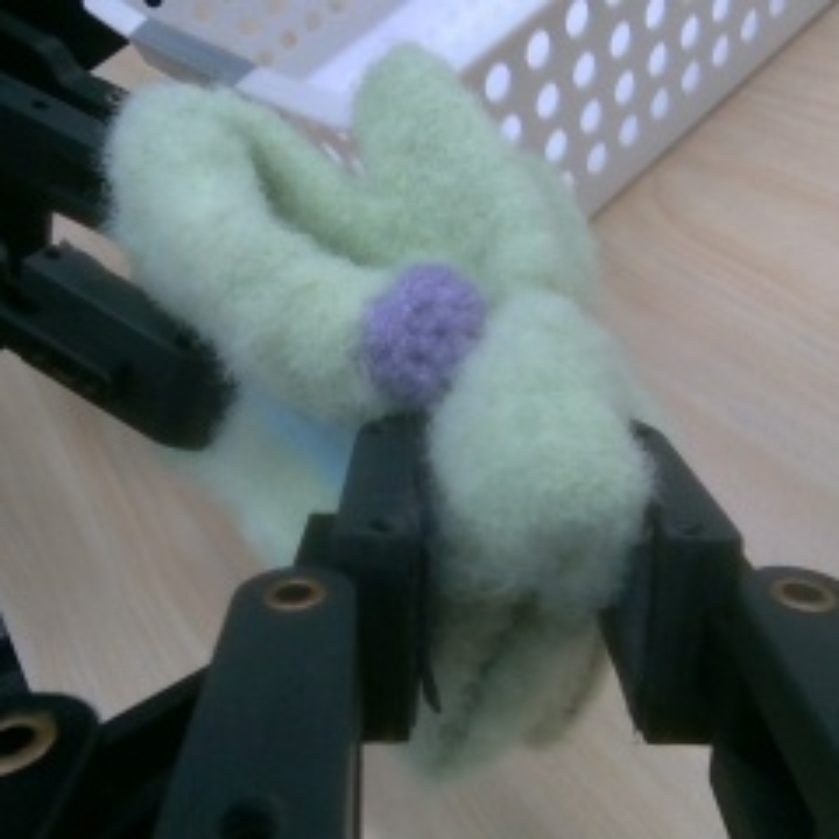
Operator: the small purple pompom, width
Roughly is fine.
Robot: Approximately 17 millimetres
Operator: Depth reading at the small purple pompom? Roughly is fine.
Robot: Approximately 91 millimetres
